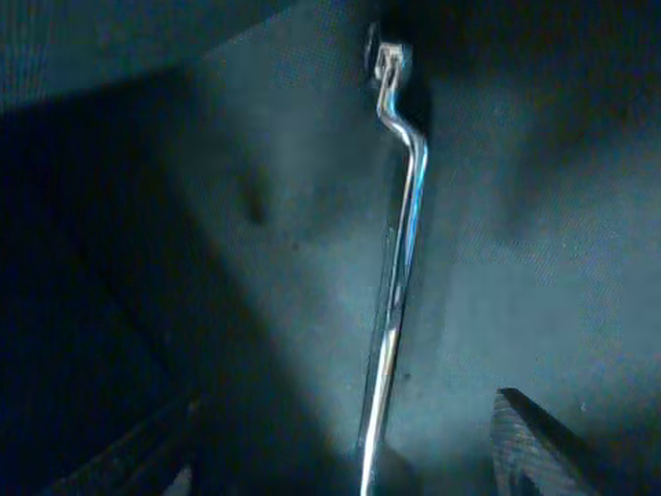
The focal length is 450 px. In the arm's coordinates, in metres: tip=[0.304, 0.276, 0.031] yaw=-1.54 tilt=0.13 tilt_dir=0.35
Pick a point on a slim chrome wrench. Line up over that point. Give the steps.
Slim chrome wrench: pixel (397, 262)
Where the gripper would land: (359, 323)
Error right in the image ≈ 0.011 m
Error up in the image ≈ 0.020 m
Image right, in the arm's axes = (cos(yaw), sin(yaw)) = (cos(-1.54), sin(-1.54)) = (0.031, -1.000)
Image up, in the arm's axes = (-sin(yaw), cos(yaw)) = (1.000, 0.031)
Move = error right * image right + error up * image up = 0.011 * (0.031, -1.000) + 0.020 * (1.000, 0.031) = (0.020, -0.010) m
Goal = tip + move = (0.304, 0.276) + (0.020, -0.010) = (0.324, 0.266) m
Length of the move = sqrt(0.020^2 + (-0.010)^2) = 0.022 m
Lined up already (within 0.02 m)? 0.022 >= 0.02, so no
